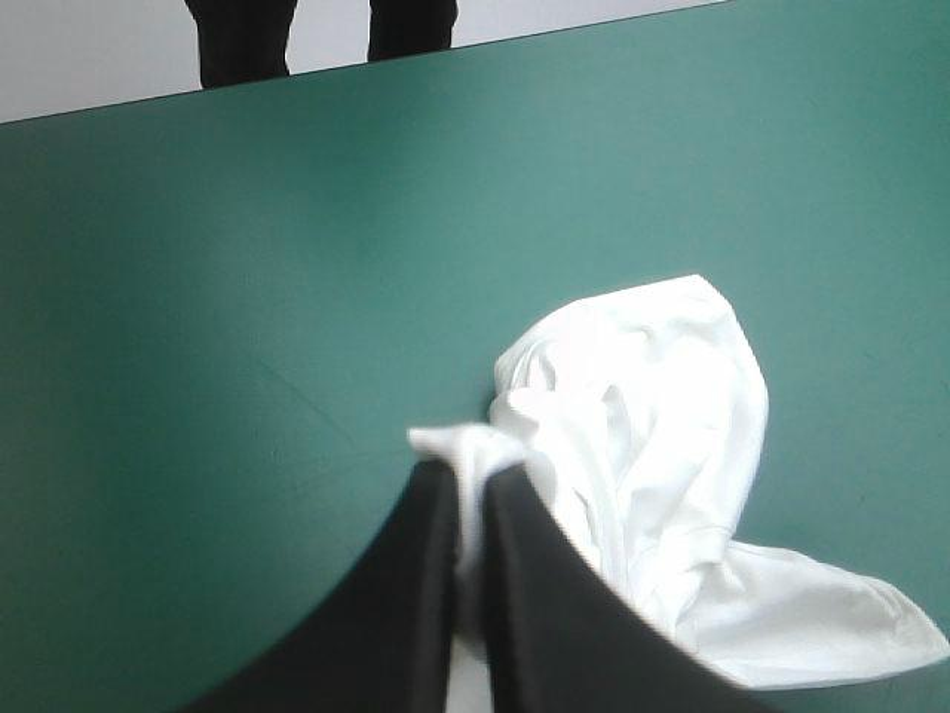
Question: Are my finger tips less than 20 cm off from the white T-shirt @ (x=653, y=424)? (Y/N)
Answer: N

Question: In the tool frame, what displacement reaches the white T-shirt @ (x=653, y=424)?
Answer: right: 10.9 cm, down: 13.7 cm and forward: 27.8 cm

